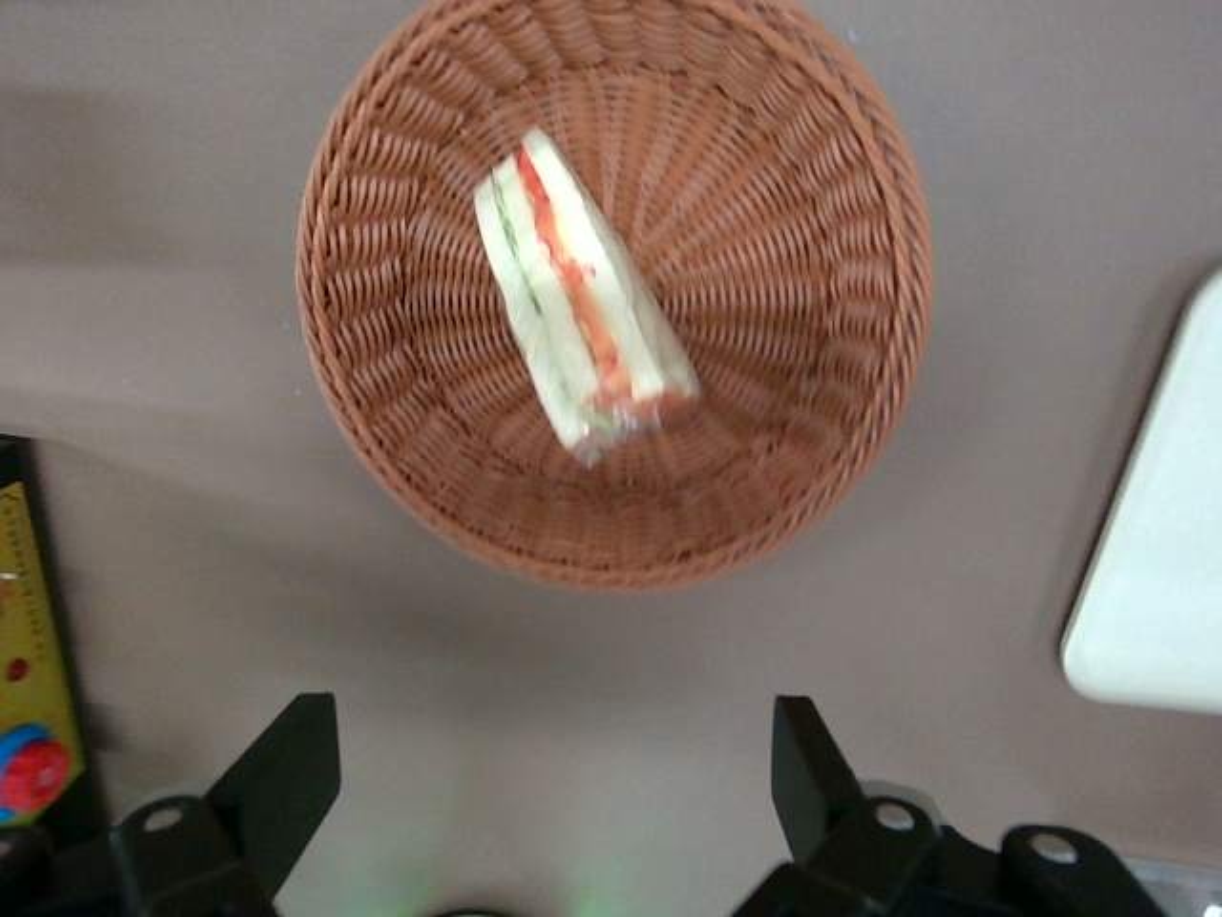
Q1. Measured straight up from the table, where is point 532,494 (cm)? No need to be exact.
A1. 2 centimeters.

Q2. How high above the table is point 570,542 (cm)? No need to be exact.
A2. 4 centimeters.

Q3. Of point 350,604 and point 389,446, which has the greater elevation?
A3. Point 389,446.

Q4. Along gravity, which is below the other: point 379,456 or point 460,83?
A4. Point 460,83.

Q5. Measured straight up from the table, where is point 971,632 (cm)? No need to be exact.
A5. 0 centimeters.

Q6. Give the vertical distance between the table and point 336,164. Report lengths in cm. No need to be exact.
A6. 6 centimeters.

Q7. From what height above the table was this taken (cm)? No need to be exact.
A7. 40 centimeters.

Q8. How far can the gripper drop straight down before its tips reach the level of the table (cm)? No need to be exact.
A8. 27 centimeters.

